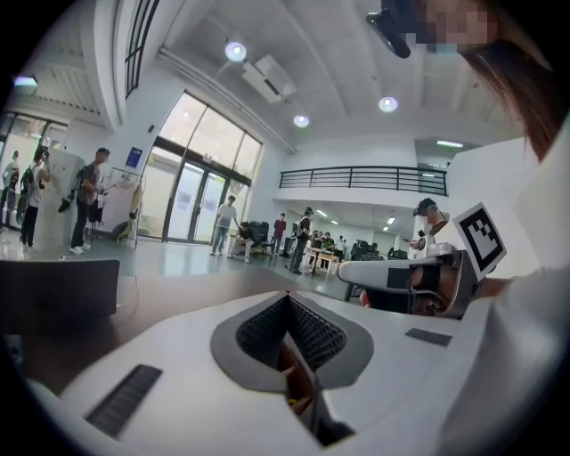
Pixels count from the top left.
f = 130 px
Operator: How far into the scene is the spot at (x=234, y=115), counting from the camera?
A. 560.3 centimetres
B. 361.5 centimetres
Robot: B.
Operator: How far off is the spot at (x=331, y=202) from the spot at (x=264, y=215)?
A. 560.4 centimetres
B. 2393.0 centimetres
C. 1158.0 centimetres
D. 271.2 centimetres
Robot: D.
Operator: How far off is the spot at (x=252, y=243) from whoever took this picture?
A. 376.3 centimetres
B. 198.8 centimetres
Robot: A.
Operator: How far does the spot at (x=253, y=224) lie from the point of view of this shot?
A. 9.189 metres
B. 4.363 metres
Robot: B.
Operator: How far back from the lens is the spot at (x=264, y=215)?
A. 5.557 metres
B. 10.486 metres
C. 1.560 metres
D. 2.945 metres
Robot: A.
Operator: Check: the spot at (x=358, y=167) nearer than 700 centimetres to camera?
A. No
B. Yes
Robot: B.
